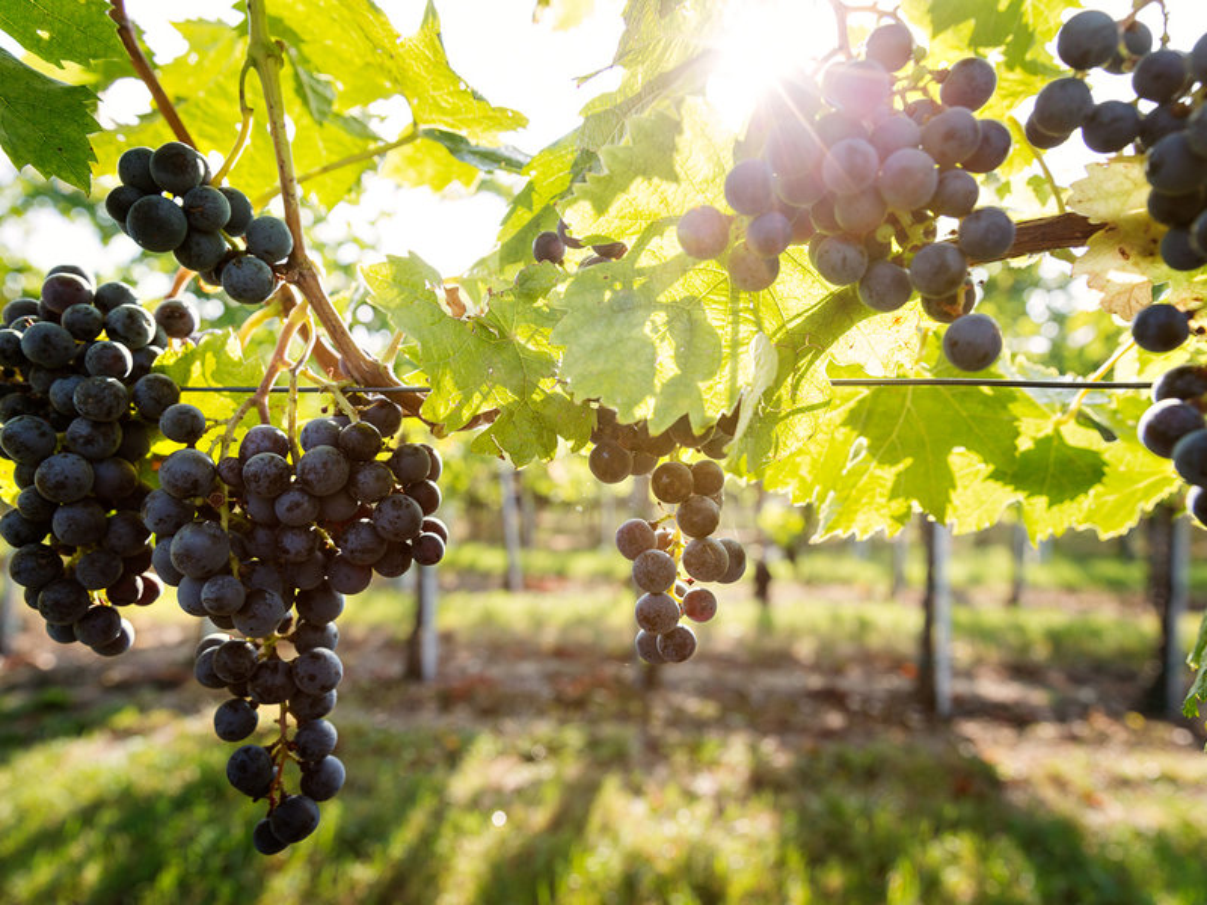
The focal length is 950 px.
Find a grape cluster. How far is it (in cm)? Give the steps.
Location: (287, 576)
Endpoints: (260, 848), (310, 423)
Span in the image = √((310 − 260)² + (848 − 423)²) = 428 px
Physical span ≈ 14.3 cm
Distance = focal length × physical span / span in the image = 950 × 14.3 / 428 = 31.7 cm
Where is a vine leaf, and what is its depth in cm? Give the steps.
Location: (471, 341)
Endpoints: (365, 270), (546, 392)
Span in the image = √((546 − 365)² + (392 − 270)²) = 218 px
Physical span ≈ 7.4 cm
Distance = focal length × physical span / span in the image = 950 × 7.4 / 218 = 32.2 cm
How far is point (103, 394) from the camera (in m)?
0.316
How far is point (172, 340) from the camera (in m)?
0.359
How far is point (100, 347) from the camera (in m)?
0.324
